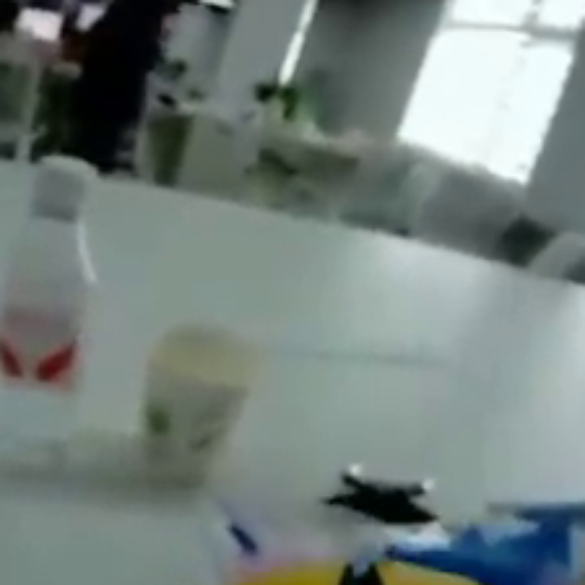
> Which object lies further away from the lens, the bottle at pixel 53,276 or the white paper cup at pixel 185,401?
the white paper cup
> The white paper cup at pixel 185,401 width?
about 5.7 centimeters
